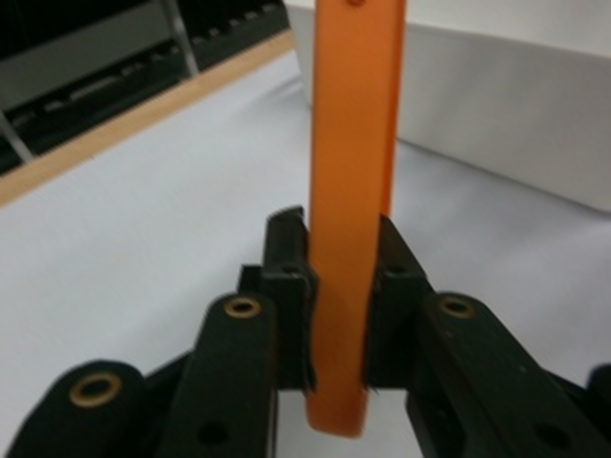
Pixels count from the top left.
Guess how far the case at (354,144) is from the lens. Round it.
Estimated at 8 cm.

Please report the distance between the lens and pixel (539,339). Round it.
21 cm from the camera.

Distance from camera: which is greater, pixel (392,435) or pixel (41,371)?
The farther one is pixel (41,371).

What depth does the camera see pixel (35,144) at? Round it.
I'd estimate 169 cm.

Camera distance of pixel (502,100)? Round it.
Roughly 25 cm.

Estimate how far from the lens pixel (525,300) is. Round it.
The depth is 22 cm.

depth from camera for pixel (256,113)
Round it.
Looks like 40 cm.

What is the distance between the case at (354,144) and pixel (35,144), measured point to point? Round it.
Approximately 202 cm.

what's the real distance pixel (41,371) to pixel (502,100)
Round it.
Approximately 31 cm.

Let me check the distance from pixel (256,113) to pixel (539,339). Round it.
approx 30 cm

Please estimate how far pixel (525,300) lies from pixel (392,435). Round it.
Best guess: 10 cm.

